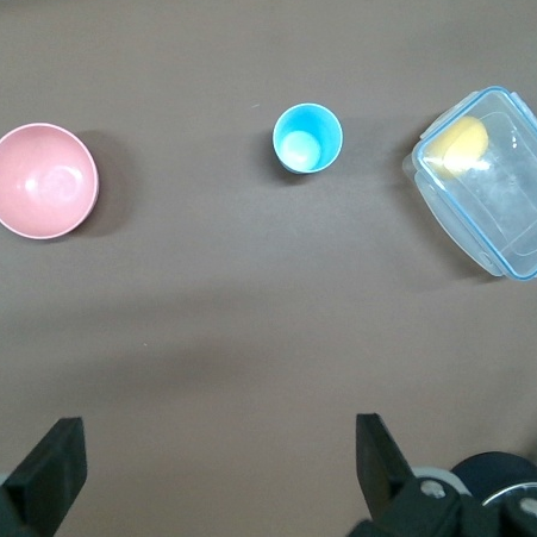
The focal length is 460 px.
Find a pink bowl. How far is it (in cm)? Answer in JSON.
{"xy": [39, 174], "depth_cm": 57.1}
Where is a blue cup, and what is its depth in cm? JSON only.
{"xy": [306, 132], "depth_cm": 58.0}
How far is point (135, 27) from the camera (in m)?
0.584
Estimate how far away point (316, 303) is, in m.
0.593
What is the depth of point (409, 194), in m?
0.589
